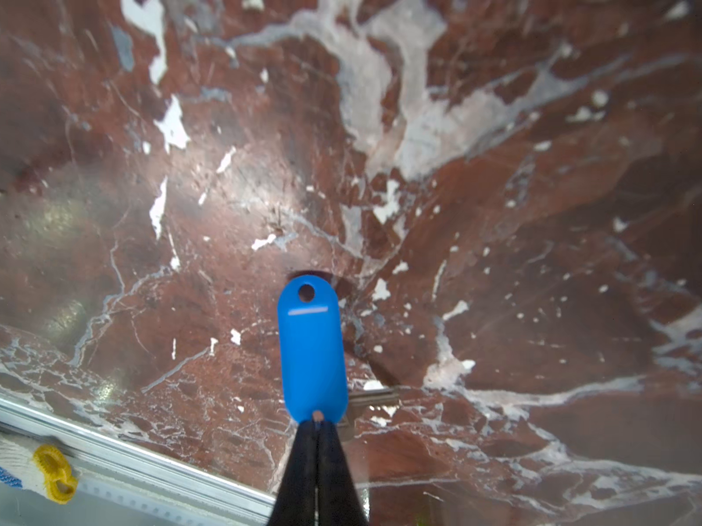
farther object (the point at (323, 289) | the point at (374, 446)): point at (374, 446)
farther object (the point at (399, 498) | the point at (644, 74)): point at (399, 498)
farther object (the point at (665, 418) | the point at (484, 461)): point at (484, 461)
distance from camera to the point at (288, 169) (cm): 8.7
